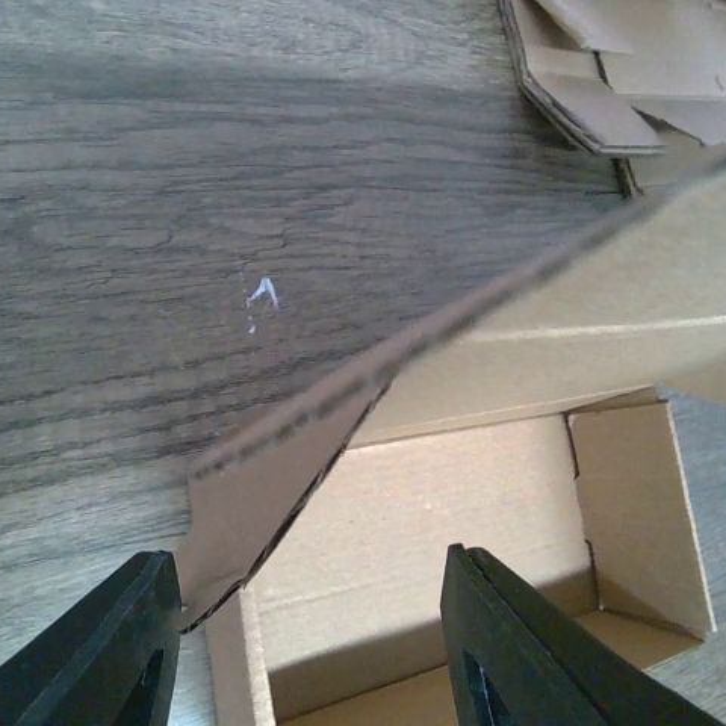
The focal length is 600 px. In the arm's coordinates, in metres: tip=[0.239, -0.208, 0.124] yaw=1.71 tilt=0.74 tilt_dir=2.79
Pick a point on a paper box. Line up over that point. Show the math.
Paper box: pixel (539, 468)
Where the gripper would land: (184, 538)
Error right in the image ≈ 0.161 m
Error up in the image ≈ 0.024 m
Image right, in the arm's axes = (cos(yaw), sin(yaw)) = (cos(1.71), sin(1.71)) = (-0.139, 0.990)
Image up, in the arm's axes = (-sin(yaw), cos(yaw)) = (-0.990, -0.139)
Move = error right × image right + error up × image up = 0.161 × (-0.139, 0.990) + 0.024 × (-0.990, -0.139) = (-0.046, 0.156) m
Goal = tip + move = (0.239, -0.208) + (-0.046, 0.156) = (0.193, -0.052) m
Distance to move = √((-0.046)² + 0.156²) = 0.163 m
Lined up to begin with (within 0.02 m)? 0.163 ≥ 0.02, so no
